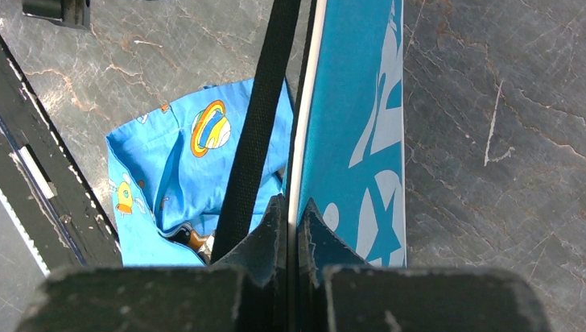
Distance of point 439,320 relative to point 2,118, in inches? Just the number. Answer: 21.2
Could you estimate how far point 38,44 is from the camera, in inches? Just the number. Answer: 15.4
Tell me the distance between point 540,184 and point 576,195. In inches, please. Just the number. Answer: 1.0
